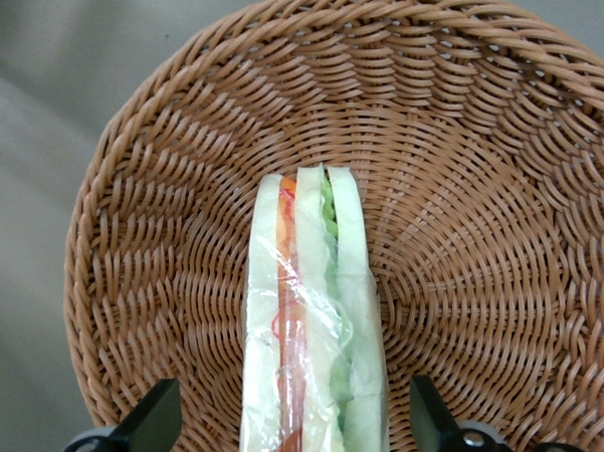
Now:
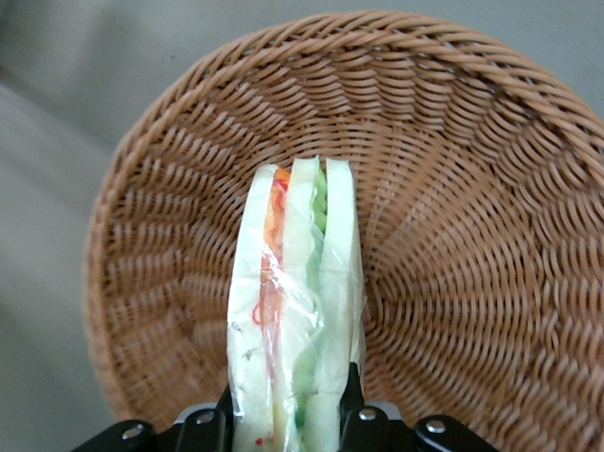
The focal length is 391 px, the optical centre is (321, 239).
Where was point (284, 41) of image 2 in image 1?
[293, 13]
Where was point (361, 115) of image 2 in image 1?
[372, 100]
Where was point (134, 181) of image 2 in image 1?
[122, 168]
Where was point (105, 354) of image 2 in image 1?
[88, 359]
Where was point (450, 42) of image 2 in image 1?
[477, 16]
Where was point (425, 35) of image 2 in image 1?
[450, 8]
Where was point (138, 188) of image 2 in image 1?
[126, 176]
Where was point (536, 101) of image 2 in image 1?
[573, 81]
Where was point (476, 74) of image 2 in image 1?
[506, 51]
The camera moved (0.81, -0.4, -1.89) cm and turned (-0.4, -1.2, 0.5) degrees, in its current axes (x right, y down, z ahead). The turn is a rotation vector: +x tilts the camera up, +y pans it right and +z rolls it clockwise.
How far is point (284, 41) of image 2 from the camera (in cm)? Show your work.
Same point in image 1: (293, 13)
Lens distortion: small
Without the rotation = (293, 13) rotated by (0.4, 1.2, -0.5) degrees = (299, 10)
Disparity in y = 10 − 41 = -31 px
Pixels from centre = 10 − 239 = -229 px
Depth = (focal length × move down − pixels from centre × move ahead) ÷ disparity = (391 × (-0.4) − (-229) × (-1.89)) ÷ (-31) = (-156.4 − 432.81) ÷ (-31) = -589.21 ÷ (-31) = 19.0 cm
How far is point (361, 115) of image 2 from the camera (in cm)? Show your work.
Same point in image 1: (372, 100)
Lens distortion: small
Without the rotation = (372, 100) rotated by (0.4, 1.2, -0.5) degrees = (379, 96)
Disparity in y = 96 − 115 = -19 px
Pixels from centre = 96 − 239 = -143 px
Depth = (focal length × move down − pixels from centre × move ahead) ÷ disparity = (391 × (-0.4) − (-143) × (-1.89)) ÷ (-19) = (-156.4 − 270.27) ÷ (-19) = -426.67 ÷ (-19) = 22.5 cm
